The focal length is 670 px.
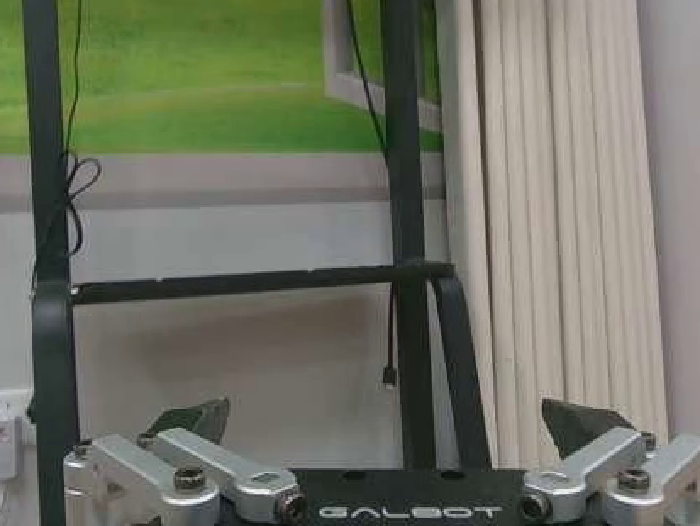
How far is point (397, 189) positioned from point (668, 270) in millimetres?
525

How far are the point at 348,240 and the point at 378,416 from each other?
30.9 centimetres

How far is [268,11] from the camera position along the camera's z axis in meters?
1.074

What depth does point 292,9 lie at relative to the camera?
108.7cm

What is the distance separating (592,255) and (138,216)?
74.2 cm

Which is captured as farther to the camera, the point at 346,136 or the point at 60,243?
the point at 346,136

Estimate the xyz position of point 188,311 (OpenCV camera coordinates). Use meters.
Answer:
(-0.251, 0.076, 1.033)

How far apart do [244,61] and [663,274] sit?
32.12 inches

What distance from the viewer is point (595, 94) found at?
111.5 centimetres

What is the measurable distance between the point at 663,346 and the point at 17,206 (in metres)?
1.100

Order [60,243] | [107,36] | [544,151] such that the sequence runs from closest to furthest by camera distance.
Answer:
1. [60,243]
2. [107,36]
3. [544,151]

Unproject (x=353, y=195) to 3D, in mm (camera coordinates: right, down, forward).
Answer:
(5, -113, 1128)

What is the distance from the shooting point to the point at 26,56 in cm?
83.5

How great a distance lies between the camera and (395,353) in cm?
108.6

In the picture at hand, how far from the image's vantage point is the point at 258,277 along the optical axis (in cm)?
78.9

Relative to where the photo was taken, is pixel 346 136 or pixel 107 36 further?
pixel 346 136

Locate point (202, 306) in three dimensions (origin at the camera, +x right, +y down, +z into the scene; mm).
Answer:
(-232, 68, 1043)

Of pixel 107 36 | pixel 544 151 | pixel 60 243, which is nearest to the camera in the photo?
pixel 60 243

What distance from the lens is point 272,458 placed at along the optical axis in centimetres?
108.5

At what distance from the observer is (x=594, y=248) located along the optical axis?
3.668 feet

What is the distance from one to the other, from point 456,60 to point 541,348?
48.7 centimetres

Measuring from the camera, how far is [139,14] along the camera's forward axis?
1.008 metres
